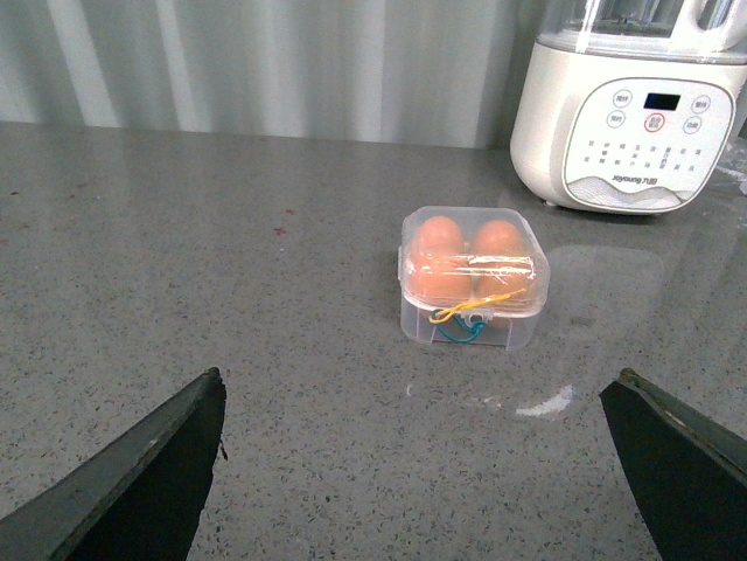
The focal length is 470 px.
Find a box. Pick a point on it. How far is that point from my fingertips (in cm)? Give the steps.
Where the fingertips would meet: at (413, 386), depth ≈ 10.2 cm
Box: at (473, 274), depth ≈ 30.3 cm
Forward = object depth - fingertip depth = 30.3 - 10.2 = 20.1 cm
Right of the fingertips ≈ 5.6 cm
Down from the fingertips ≈ -3.0 cm
Straight-line distance = √(forward² + right² + down²) = √(20.1² + 5.6² + (-3.0)²) = 21.1 cm
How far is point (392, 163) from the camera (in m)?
0.682
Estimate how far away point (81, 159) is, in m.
0.622
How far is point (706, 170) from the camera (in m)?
0.470
